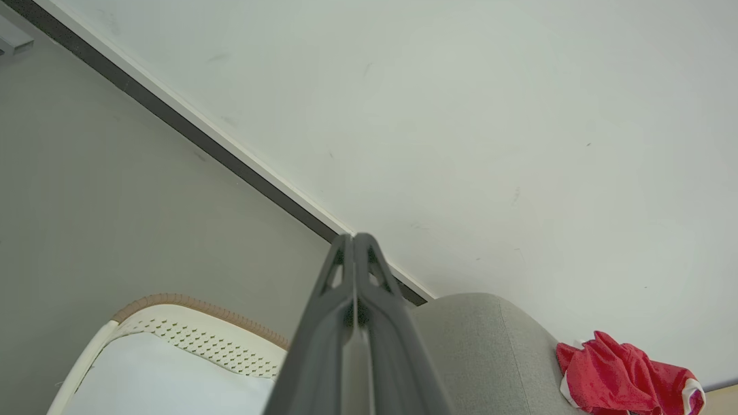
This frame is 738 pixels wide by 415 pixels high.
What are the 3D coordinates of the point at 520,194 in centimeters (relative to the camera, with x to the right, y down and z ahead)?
(33.6, -2.9, 76.2)

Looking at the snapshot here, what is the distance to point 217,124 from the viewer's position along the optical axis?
666mm

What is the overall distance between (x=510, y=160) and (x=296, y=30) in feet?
1.60

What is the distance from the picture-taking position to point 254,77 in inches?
23.97

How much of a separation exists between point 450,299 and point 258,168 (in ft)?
1.62

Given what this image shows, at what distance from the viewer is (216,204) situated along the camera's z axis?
65.7 cm

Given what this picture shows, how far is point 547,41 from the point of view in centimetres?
57.1

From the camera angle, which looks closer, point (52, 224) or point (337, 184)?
point (52, 224)

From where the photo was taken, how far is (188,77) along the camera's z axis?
1.993 feet

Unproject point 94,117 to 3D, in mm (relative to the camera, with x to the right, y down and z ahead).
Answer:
(-483, -160, 544)

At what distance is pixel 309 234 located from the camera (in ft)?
2.72

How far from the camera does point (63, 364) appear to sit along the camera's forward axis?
1.155 ft

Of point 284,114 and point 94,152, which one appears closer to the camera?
point 94,152

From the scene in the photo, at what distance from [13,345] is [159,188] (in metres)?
0.32

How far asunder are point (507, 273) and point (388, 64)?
2.110 feet

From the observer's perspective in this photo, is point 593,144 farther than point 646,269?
No

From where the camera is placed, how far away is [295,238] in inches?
30.85

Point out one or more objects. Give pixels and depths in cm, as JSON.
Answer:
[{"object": "clothing", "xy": [624, 387], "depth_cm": 52.2}]
